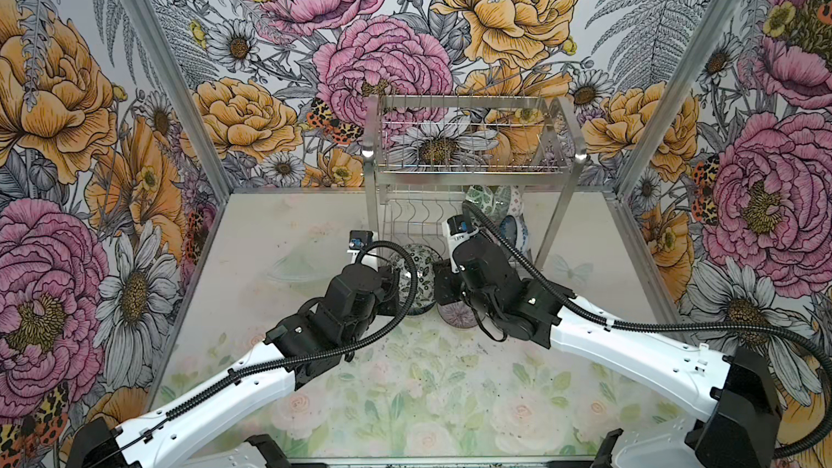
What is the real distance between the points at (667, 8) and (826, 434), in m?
0.830
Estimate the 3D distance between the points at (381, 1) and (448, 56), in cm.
19.3
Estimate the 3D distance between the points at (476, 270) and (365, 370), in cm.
43.8
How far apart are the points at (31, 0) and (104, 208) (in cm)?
33.5
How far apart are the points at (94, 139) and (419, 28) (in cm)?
66.9
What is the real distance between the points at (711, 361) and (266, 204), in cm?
106.7
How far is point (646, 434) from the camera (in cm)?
60.0
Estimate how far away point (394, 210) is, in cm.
114.4
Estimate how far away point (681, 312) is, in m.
1.031
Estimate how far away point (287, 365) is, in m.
0.508
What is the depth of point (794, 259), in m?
0.734
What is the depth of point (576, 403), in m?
0.854
